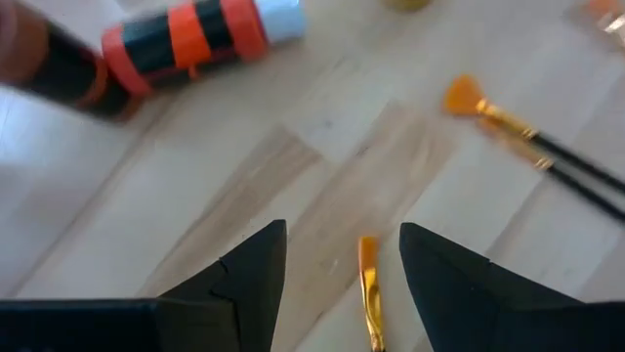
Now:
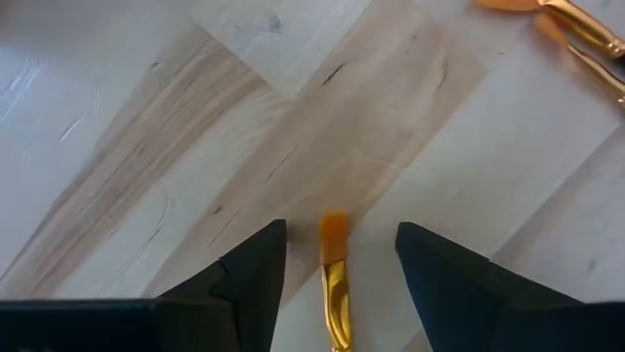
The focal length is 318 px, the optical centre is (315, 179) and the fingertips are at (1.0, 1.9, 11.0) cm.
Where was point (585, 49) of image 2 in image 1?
[511, 135]
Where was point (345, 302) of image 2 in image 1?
[377, 300]
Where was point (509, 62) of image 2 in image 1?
[468, 142]
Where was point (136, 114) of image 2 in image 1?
[242, 176]
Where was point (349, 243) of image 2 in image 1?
[378, 257]
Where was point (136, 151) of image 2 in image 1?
[241, 196]
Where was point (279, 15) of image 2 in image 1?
[330, 119]
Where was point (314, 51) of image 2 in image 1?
[351, 138]
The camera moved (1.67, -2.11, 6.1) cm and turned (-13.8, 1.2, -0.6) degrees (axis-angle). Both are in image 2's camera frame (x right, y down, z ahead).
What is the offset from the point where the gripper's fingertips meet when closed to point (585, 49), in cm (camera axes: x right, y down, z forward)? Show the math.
In image 1: (511, 135)
Lens distortion: small
Without the rotation = (511, 135) rotated by (13.8, -1.2, 0.6) degrees = (515, 56)
Parallax in x = 515 - 585 = -70 px
Pixels from centre = 515 - 315 = 200 px
Depth = (focal length × move right - pixels from centre × move ahead) / parallax = (318 × 1.67 - 200 × 6.1) / (-70) = (531.06 - 1220) / (-70) = -688.94 / (-70) = 9.8 cm
Right of the camera ≈ 8.5 cm
Down from the camera ≈ -4.1 cm
From the fingertips = (right, down, depth) - fingertips = (8.5, -4.1, 9.8) - (1.0, 1.9, 11.0) = (7.5, -6.0, -1.2) cm
Would closing now pinch that exact spot? no
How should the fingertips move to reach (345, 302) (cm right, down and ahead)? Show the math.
In image 1: (377, 300)
Lens distortion: small
Without the rotation = (377, 300) rotated by (13.8, -1.2, 0.6) degrees = (366, 219)
Parallax in y = 219 - 302 = -83 px
Pixels from centre = 219 - 179 = 40 px
Depth = (focal length × move down - pixels from centre × move ahead) / parallax = (318 × (-2.11) - 40 × 6.1) / (-83) = (-670.98 - 244) / (-83) = -914.98 / (-83) = 11.0 cm
Right of the camera = (x - centre x) × depth / focal length = (345 - 315) × 11.0 / 318 = 1.0 cm
Down from the camera = (y - centre y) × depth / focal length = (302 - 179) × 11.0 / 318 = 4.3 cm
From the fingertips = (right, down, depth) - fingertips = (1.0, 4.3, 11.0) - (1.0, 1.9, 11.0) = (0.0, 2.4, 0.0) cm
Would closing now pinch that exact spot? no
